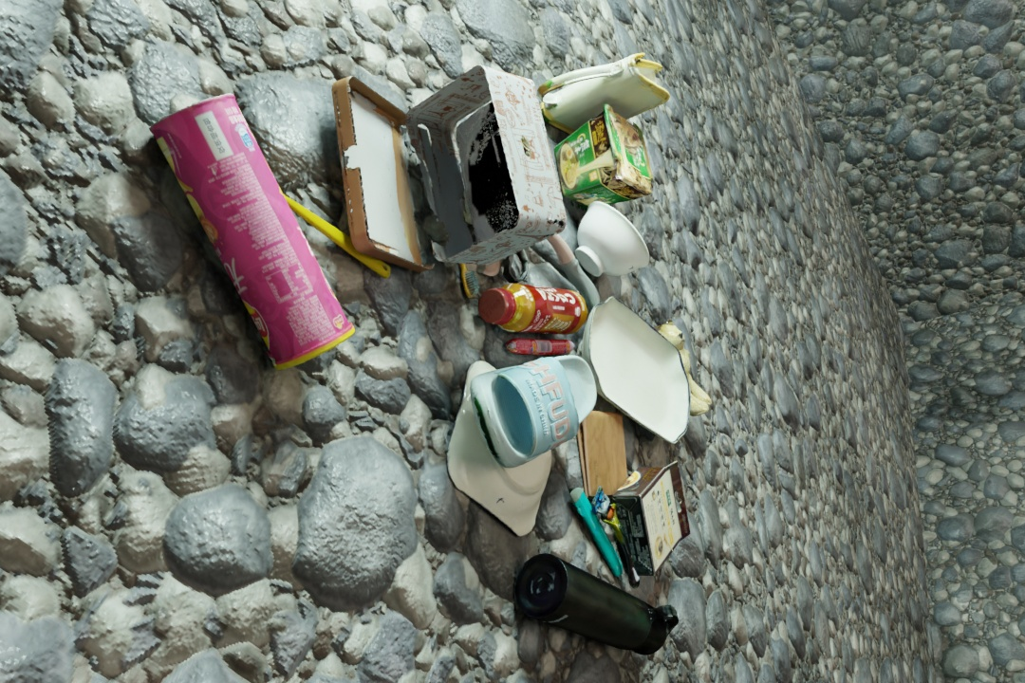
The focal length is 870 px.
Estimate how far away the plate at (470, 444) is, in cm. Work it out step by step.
Opposite edges: (476, 361), (526, 535)
Actual size ≈ 19.9 cm
Size in pixels = √((526 - 476)² + (535 - 361)²) = 181 px
Depth = focal length × actual size / size in pixels = 870 × 19.9 / 181 = 95.7 cm
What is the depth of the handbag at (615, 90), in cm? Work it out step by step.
Opposite edges: (541, 101), (663, 68)
Actual size ≈ 17.8 cm
Size in pixels = √((663 - 541)² + (101 - 68)²) = 126 px
Depth = focal length × actual size / size in pixels = 870 × 17.8 / 126 = 122.9 cm
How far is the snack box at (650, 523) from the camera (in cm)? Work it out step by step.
Opposite edges: (641, 468), (659, 569)
Actual size ≈ 13.8 cm
Size in pixels = √((659 - 641)² + (569 - 468)²) = 103 px
Depth = focal length × actual size / size in pixels = 870 × 13.8 / 103 = 116.6 cm
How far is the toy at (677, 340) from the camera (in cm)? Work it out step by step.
Opposite edges: (667, 321), (703, 414)
Actual size ≈ 15.6 cm
Size in pixels = √((703 - 667)² + (414 - 321)²) = 100 px
Depth = focal length × actual size / size in pixels = 870 × 15.6 / 100 = 135.7 cm
